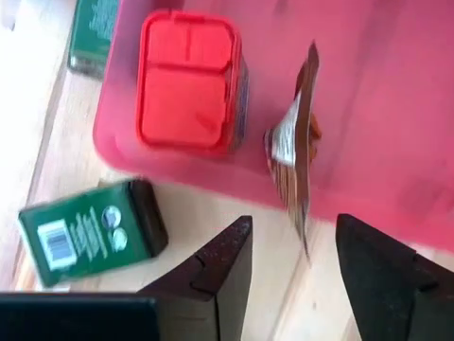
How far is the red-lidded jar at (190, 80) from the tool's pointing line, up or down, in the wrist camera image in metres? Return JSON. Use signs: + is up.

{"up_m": 0.048}

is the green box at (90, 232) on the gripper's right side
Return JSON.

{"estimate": false}

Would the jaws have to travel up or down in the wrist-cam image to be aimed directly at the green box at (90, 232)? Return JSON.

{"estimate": "down"}

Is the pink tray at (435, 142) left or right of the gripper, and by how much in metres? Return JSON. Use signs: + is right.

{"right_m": 0.116}

